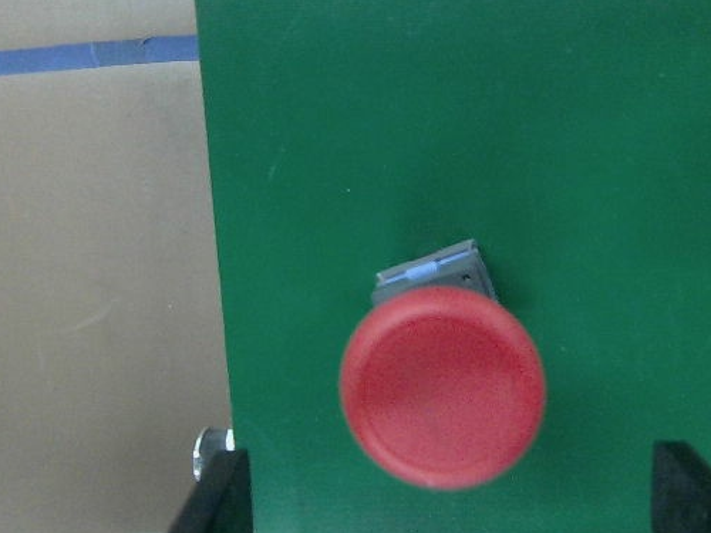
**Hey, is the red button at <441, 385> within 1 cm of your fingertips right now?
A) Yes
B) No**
B

